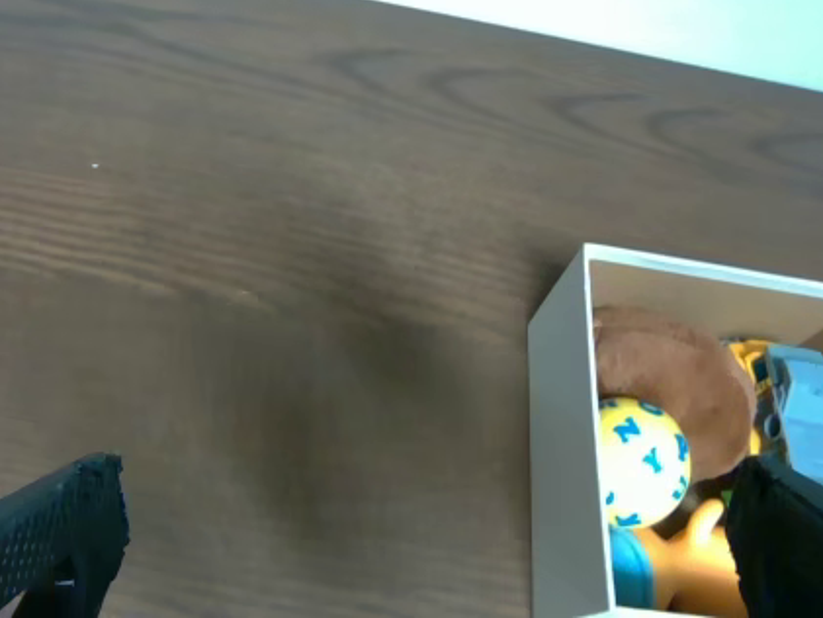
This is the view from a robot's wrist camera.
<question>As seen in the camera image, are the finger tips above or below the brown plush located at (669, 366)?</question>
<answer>Below</answer>
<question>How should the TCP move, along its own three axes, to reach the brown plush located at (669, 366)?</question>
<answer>Right 136 mm, down 128 mm, forward 215 mm</answer>
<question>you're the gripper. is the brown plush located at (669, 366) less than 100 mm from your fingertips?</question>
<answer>No</answer>
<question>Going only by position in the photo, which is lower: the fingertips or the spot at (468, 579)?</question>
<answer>The spot at (468, 579)</answer>
